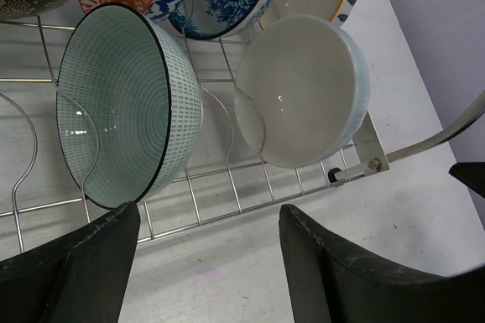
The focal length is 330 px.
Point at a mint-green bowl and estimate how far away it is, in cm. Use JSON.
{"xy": [125, 112], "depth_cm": 20.7}
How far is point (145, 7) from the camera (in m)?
0.202
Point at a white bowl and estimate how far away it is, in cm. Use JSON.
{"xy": [301, 91], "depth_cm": 27.5}
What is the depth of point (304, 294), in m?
0.104
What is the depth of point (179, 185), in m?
0.296
